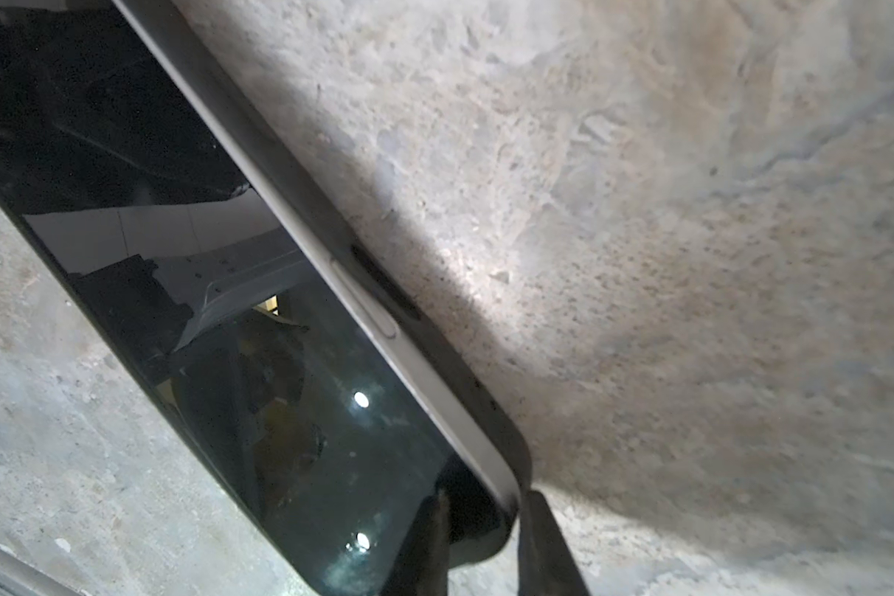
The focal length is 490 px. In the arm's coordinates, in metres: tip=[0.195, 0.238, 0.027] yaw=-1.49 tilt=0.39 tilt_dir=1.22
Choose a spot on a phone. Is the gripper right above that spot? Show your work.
Phone: pixel (319, 394)
Going straight down, the gripper lands at: (468, 524)
Error right in the picture ≈ -0.035 m
Error up in the picture ≈ 0.017 m
Picture right, in the arm's axes = (cos(yaw), sin(yaw)) = (cos(-1.49), sin(-1.49)) = (0.081, -0.997)
Picture up, in the arm's axes = (-sin(yaw), cos(yaw)) = (0.997, 0.081)
Move = error right × picture right + error up × picture up = -0.035 × (0.081, -0.997) + 0.017 × (0.997, 0.081) = (0.014, 0.036) m
Target = tip + move = (0.195, 0.238) + (0.014, 0.036) = (0.209, 0.274) m
Distance to move = √(0.014² + 0.036²) = 0.039 m
Lined up (within 0.02 m)? 0.039 ≥ 0.02, so no
